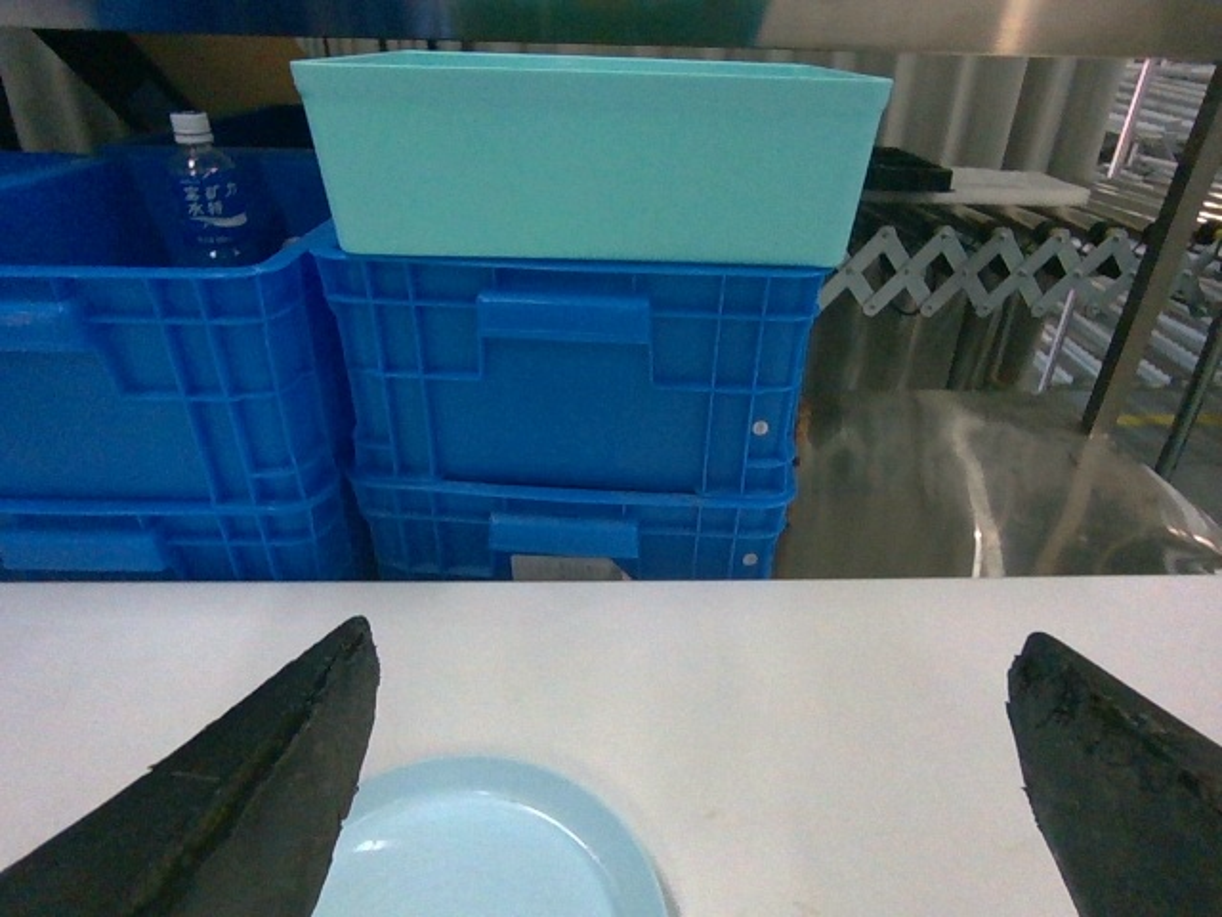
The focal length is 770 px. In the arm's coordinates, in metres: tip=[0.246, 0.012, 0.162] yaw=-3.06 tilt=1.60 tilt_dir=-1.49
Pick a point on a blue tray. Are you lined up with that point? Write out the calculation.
Blue tray: pixel (485, 845)
Where the gripper would land if it went straight down: below the picture
Gap right in the picture ≈ -0.069 m
Gap up in the picture ≈ 0.148 m
Picture right, in the arm's axes = (cos(yaw), sin(yaw)) = (cos(-3.06), sin(-3.06)) = (-0.997, -0.082)
Picture up, in the arm's axes = (-sin(yaw), cos(yaw)) = (0.082, -0.997)
Move = gap right × picture right + gap up × picture up = -0.069 × (-0.997, -0.082) + 0.148 × (0.082, -0.997) = (0.081, -0.142) m
Target = tip + move = (0.246, 0.012) + (0.081, -0.142) = (0.327, -0.130) m
Length of the move = √(0.081² + (-0.142)²) = 0.163 m
Lined up (within 0.02 m)? 0.163 ≥ 0.02, so no
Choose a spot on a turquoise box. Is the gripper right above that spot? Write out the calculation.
Turquoise box: pixel (583, 155)
Where the gripper would land if it went straight down: below the picture
Gap right in the picture ≈ -0.035 m
Gap up in the picture ≈ 0.368 m
Picture right, in the arm's axes = (cos(yaw), sin(yaw)) = (cos(-3.06), sin(-3.06)) = (-0.997, -0.082)
Picture up, in the arm's axes = (-sin(yaw), cos(yaw)) = (0.082, -0.997)
Move = gap right × picture right + gap up × picture up = -0.035 × (-0.997, -0.082) + 0.368 × (0.082, -0.997) = (0.065, -0.364) m
Target = tip + move = (0.246, 0.012) + (0.065, -0.364) = (0.311, -0.352) m
Length of the move = √(0.065² + (-0.364)²) = 0.370 m
Lined up (within 0.02 m)? 0.370 ≥ 0.02, so no
